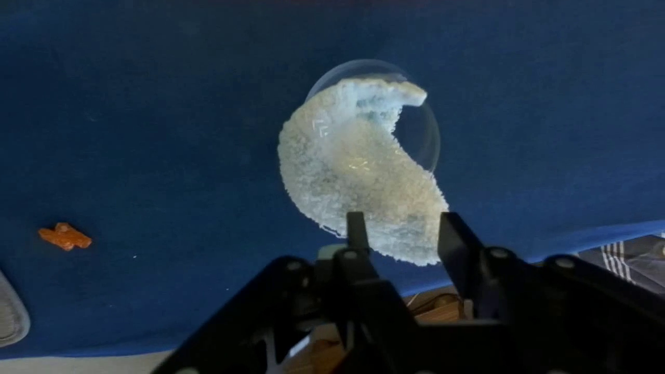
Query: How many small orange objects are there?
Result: There is one small orange object.
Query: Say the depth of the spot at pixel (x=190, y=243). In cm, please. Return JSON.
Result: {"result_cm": 34.2}
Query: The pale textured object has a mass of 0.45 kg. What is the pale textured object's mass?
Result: The pale textured object's mass is 0.45 kg.
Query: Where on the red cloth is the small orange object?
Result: The cloth is blue, not red, and the orange object is on its left side.
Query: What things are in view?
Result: Blue cloth, pale textured curved object, clear round item, small orange object, black gripper
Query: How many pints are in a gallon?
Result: There are 8 pints in a gallon.
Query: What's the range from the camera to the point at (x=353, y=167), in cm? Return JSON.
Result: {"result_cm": 18.9}
